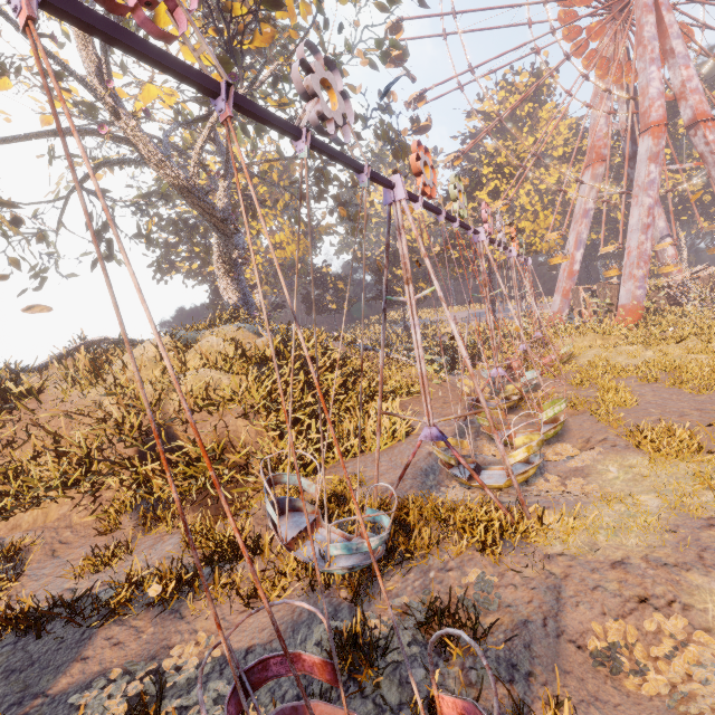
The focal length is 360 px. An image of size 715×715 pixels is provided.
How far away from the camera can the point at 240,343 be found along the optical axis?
43.5 feet

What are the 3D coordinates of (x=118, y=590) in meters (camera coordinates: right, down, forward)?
(-3.71, 3.62, 5.56)

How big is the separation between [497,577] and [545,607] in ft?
2.56

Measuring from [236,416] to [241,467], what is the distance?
1565 millimetres

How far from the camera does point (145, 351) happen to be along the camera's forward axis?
1398 centimetres

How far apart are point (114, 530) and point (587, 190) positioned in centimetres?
4281

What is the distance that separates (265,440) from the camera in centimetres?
1052

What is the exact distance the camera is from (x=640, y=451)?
7.79 metres

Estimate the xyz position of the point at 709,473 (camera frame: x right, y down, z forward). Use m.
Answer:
(6.63, 2.17, 6.72)

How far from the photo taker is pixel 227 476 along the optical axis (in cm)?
895

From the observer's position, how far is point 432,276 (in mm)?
6070

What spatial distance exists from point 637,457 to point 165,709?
938cm

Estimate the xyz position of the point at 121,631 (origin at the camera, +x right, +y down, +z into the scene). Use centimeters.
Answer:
(-341, 395, 515)

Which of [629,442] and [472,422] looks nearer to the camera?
[629,442]

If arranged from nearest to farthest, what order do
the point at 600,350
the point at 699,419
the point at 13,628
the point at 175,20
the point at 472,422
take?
the point at 175,20, the point at 13,628, the point at 699,419, the point at 472,422, the point at 600,350

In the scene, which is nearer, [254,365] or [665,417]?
[665,417]

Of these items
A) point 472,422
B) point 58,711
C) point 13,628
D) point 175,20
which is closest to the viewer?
point 175,20

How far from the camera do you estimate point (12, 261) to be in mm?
17859

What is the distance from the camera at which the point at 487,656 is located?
4.12m

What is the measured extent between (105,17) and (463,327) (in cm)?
4674

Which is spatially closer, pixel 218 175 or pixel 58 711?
pixel 58 711

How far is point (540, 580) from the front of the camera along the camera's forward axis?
16.6 feet

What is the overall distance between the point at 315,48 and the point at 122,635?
8423mm
